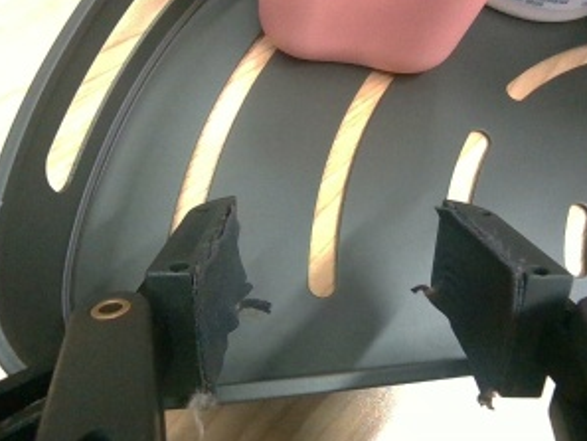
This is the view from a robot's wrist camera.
1. Point 196,68 and point 445,267: distance in cm? Round it. Leave out the unit.
10
2. Let me know the depth of point 28,14. In cm, please. Round it. Leave out the unit.
15
3. What's the distance between point 303,147 and point 28,14 in cm? Round it. Leave out the unit.
10
4. What's the camera depth reading for point 445,267 in cm? Round it. Leave out the unit.
9
5. How far from the camera would you say point 287,171 is in cm? Round it. Leave out the unit.
13
6. Which of the two, point 24,347 or point 303,147, is further from the camera?
point 303,147
